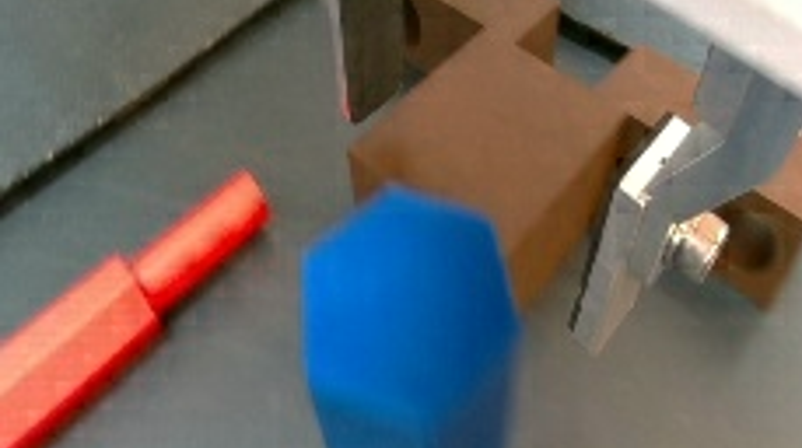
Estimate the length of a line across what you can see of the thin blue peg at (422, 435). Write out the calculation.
True span ~ 1.9 cm
Edge pixels: (323, 435), (502, 435)
Span in pixels = 502 - 323 = 179 px
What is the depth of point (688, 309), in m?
0.179
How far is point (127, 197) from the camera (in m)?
0.211
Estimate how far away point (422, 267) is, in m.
0.055
